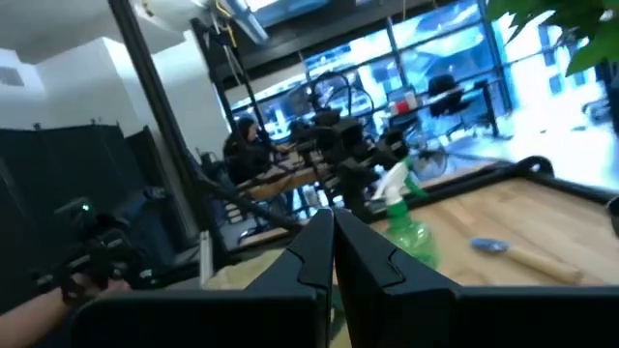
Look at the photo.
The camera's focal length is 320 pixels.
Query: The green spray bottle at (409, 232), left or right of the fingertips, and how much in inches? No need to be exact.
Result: It comes to 6 in right.
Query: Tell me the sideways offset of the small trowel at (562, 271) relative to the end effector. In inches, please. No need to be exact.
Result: I'd say 11 in right.
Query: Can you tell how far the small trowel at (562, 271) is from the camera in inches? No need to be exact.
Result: Estimated at 14 in.
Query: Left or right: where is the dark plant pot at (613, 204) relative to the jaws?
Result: Right for the dark plant pot at (613, 204).
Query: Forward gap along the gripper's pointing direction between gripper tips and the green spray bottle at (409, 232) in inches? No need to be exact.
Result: The green spray bottle at (409, 232): 13 in.
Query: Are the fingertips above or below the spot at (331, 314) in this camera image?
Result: The fingertips appear above the spot at (331, 314) in the camera image.
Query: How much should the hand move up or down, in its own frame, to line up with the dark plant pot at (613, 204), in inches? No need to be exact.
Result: Move 3 in down.
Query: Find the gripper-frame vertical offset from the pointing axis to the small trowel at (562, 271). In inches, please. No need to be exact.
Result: 7 in down.
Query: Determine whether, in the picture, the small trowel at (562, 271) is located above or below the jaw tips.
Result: The small trowel at (562, 271) appears below the jaw tips in the picture.
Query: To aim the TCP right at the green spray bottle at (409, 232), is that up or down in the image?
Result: Down from the camera's view.
